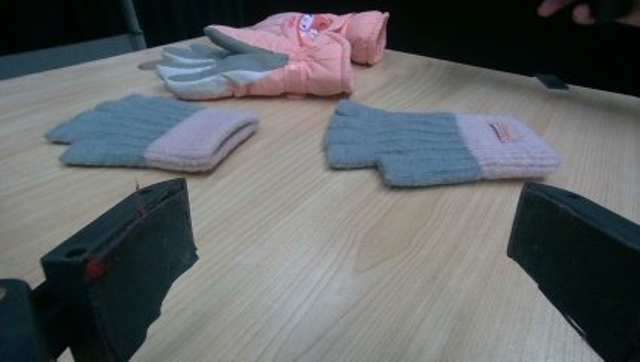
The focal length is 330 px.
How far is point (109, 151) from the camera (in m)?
0.233
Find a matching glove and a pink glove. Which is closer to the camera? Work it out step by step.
Matching glove: pixel (260, 64), depth ~ 32.1 cm
Pink glove: pixel (361, 26), depth ~ 39.2 cm
Compare the depths: 32.1 < 39.2
Closer to the camera: matching glove
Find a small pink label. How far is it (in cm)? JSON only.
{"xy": [507, 136], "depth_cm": 24.1}
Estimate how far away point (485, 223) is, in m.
0.188
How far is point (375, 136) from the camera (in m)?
0.252
